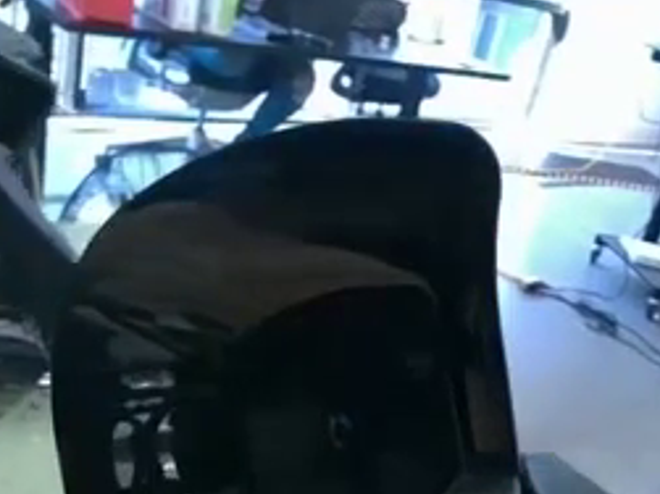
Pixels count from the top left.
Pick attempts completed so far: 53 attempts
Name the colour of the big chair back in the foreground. Black
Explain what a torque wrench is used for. A torque wrench is used to tighten bolts or nuts to a specific torque.
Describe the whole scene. A large dark chair back fills much of the foreground in a bright indoor workspace. Behind it, someone in blue trousers seems to be sitting near a desk, with another chair close by. Cables run across the pale floor on the right.
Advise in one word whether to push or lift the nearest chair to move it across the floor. Push
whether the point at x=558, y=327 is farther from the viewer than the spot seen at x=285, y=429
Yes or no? Yes.
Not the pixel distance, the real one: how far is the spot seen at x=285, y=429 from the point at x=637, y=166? 5.32 m.
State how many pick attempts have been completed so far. 53 attempts
